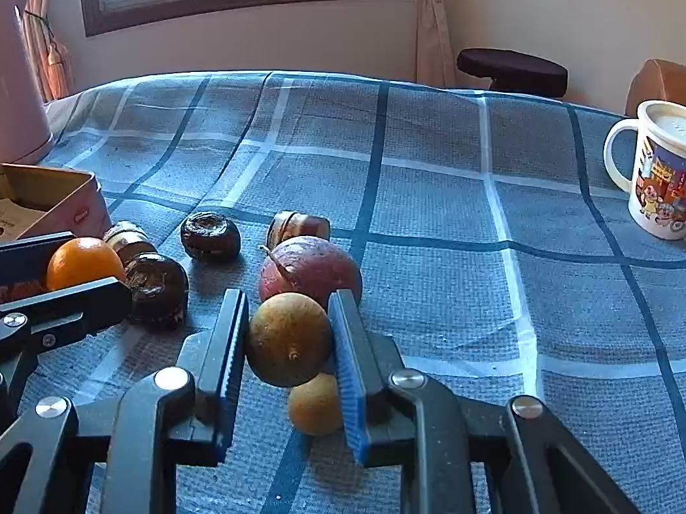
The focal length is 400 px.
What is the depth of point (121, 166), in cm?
39.2
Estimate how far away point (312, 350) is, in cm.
10.2
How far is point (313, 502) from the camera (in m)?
0.121
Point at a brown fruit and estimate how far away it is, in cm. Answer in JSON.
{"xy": [288, 333], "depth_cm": 10.2}
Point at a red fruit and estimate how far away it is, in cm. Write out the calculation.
Pixel: (314, 267)
Edges: (262, 265), (361, 278)
Size in the image = sqrt((361 - 262)^2 + (278 - 265)^2) = 100 px
True size ≈ 4.7 cm
Distance = focal length * true size / size in the image = 400 * 4.7 / 100 = 18.8 cm
